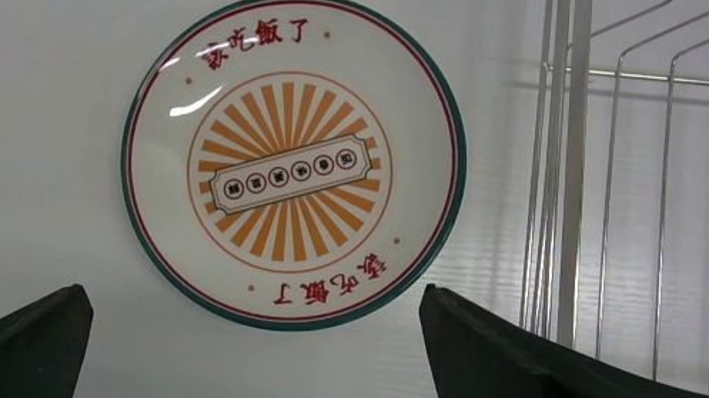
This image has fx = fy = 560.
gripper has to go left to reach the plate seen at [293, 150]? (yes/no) No
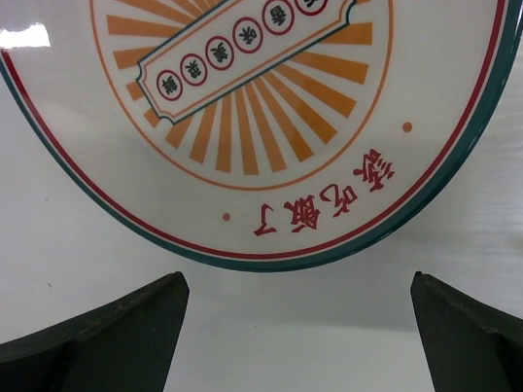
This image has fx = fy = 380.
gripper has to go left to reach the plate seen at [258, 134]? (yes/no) Yes
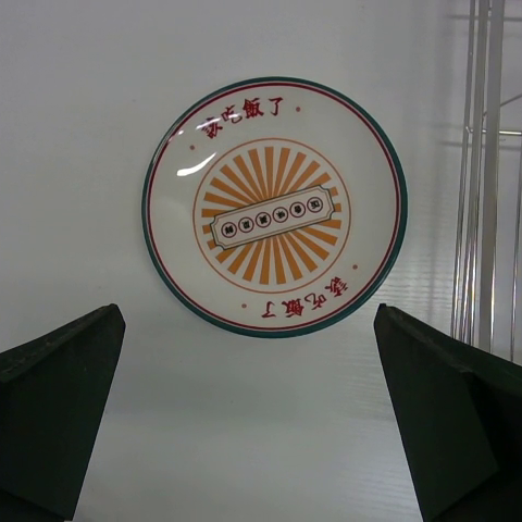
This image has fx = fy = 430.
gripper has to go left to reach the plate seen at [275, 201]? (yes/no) No
